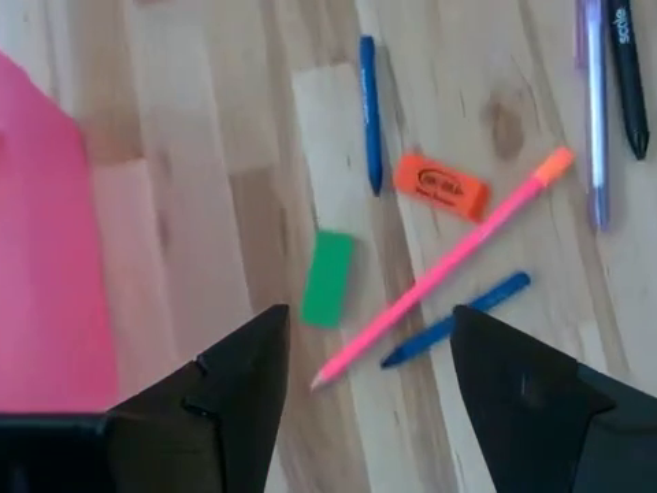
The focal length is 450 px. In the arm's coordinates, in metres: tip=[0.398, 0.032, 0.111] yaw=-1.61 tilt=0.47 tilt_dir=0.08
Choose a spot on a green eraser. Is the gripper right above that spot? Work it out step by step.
Green eraser: at (333, 245)
Where the gripper would land: (373, 313)
Offset right in the picture ≈ -0.020 m
Offset up in the picture ≈ 0.035 m
Picture right, in the arm's axes = (cos(yaw), sin(yaw)) = (cos(-1.61), sin(-1.61)) = (-0.039, -0.999)
Picture up, in the arm's axes = (-sin(yaw), cos(yaw)) = (0.999, -0.039)
Move = offset right × picture right + offset up × picture up = -0.020 × (-0.039, -0.999) + 0.035 × (0.999, -0.039) = (0.036, 0.019) m
New position = tip + move = (0.398, 0.032) + (0.036, 0.019) = (0.434, 0.051) m
Length of the move = √(0.036² + 0.019²) = 0.041 m
Lined up (within 0.02 m)? 0.041 ≥ 0.02, so no
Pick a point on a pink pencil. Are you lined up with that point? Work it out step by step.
Pink pencil: at (549, 171)
Where the gripper would land: (373, 313)
Offset right in the picture ≈ 0.092 m
Offset up in the picture ≈ 0.073 m
Picture right, in the arm's axes = (cos(yaw), sin(yaw)) = (cos(-1.61), sin(-1.61)) = (-0.039, -0.999)
Picture up, in the arm's axes = (-sin(yaw), cos(yaw)) = (0.999, -0.039)
Move = offset right × picture right + offset up × picture up = 0.092 × (-0.039, -0.999) + 0.073 × (0.999, -0.039) = (0.069, -0.095) m
New position = tip + move = (0.398, 0.032) + (0.069, -0.095) = (0.467, -0.063) m
Length of the move = √(0.069² + (-0.095)²) = 0.117 m
Lined up (within 0.02 m)? 0.117 ≥ 0.02, so no
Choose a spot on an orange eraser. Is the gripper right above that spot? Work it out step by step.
Orange eraser: at (427, 180)
Where the gripper would land: (373, 313)
Offset right in the picture ≈ 0.029 m
Offset up in the picture ≈ 0.069 m
Picture right, in the arm's axes = (cos(yaw), sin(yaw)) = (cos(-1.61), sin(-1.61)) = (-0.039, -0.999)
Picture up, in the arm's axes = (-sin(yaw), cos(yaw)) = (0.999, -0.039)
Move = offset right × picture right + offset up × picture up = 0.029 × (-0.039, -0.999) + 0.069 × (0.999, -0.039) = (0.068, -0.032) m
New position = tip + move = (0.398, 0.032) + (0.068, -0.032) = (0.466, 0.000) m
Length of the move = √(0.068² + (-0.032)²) = 0.075 m
Lined up (within 0.02 m)? 0.075 ≥ 0.02, so no
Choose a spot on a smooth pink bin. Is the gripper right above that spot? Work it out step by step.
Smooth pink bin: at (4, 344)
Where the gripper would land: (373, 313)
Offset right in the picture ≈ -0.200 m
Offset up in the picture ≈ -0.017 m
Picture right, in the arm's axes = (cos(yaw), sin(yaw)) = (cos(-1.61), sin(-1.61)) = (-0.039, -0.999)
Picture up, in the arm's axes = (-sin(yaw), cos(yaw)) = (0.999, -0.039)
Move = offset right × picture right + offset up × picture up = -0.200 × (-0.039, -0.999) + (-0.017) × (0.999, -0.039) = (-0.009, 0.200) m
New position = tip + move = (0.398, 0.032) + (-0.009, 0.200) = (0.389, 0.232) m
Length of the move = √((-0.009)² + 0.200²) = 0.200 m
Lined up (within 0.02 m)? 0.200 ≥ 0.02, so no
